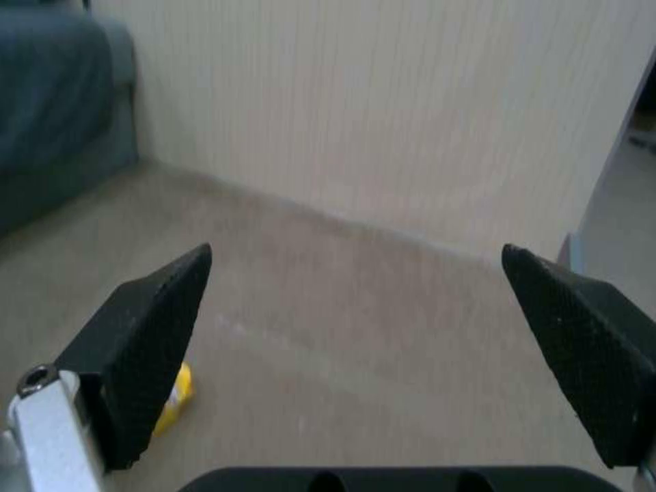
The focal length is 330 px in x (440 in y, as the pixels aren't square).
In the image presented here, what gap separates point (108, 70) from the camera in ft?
2.623

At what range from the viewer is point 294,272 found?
0.702 m

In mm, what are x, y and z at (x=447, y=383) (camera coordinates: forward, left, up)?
(552, -194, -169)

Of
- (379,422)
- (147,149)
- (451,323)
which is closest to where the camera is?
(379,422)

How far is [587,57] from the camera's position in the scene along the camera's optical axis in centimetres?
66.6

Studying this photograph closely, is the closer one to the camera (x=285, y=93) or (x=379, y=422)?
(x=379, y=422)

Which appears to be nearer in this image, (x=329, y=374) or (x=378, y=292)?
(x=329, y=374)

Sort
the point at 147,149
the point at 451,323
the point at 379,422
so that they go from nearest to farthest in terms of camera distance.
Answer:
the point at 379,422
the point at 451,323
the point at 147,149

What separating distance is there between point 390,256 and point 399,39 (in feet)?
1.201

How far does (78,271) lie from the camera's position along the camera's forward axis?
60.6cm

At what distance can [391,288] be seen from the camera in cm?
71.6

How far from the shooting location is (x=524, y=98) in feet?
2.356

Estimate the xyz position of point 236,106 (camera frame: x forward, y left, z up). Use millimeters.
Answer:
(870, 245, 276)

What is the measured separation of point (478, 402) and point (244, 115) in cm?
72.5

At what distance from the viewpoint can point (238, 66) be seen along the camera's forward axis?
0.831 meters

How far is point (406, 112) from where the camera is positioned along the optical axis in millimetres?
786

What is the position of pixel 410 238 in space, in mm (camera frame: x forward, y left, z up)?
(885, -212, 18)

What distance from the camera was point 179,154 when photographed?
95.8 centimetres

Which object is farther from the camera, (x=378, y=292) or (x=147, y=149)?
(x=147, y=149)

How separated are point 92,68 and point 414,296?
81.4 centimetres

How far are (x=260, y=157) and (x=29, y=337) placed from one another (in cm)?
56.4

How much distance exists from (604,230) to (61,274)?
4.945 feet

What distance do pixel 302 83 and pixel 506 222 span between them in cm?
56.7
